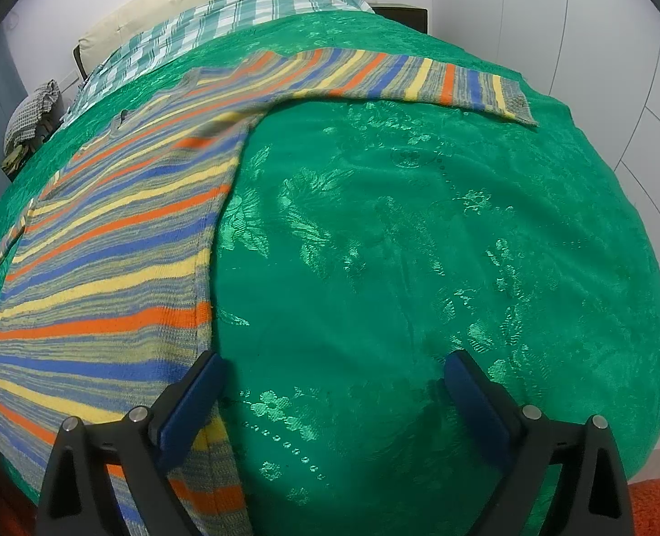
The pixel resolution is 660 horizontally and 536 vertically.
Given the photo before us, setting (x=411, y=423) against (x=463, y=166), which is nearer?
(x=411, y=423)

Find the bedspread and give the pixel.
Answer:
(442, 259)

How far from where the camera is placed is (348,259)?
4.72 inches

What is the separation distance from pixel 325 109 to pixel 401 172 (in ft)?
0.313

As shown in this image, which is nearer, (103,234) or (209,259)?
(209,259)

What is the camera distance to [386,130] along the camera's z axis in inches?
6.56

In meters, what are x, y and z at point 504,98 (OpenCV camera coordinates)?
(0.158, -0.156, 0.182)

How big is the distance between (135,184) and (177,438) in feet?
0.661

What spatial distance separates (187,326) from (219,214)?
0.218ft

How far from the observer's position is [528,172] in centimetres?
13.4

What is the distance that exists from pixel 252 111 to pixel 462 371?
23.3cm

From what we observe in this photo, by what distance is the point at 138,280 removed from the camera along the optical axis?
125 mm

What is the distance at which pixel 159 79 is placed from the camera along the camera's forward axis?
1.399ft

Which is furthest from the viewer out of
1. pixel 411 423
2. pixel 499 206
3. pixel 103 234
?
pixel 103 234

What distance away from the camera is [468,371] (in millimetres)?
79

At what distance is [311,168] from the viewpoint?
0.506 ft

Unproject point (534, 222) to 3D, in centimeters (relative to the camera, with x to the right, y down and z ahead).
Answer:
(10.6, -2.4, 11.5)

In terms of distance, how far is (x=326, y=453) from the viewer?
0.082 m
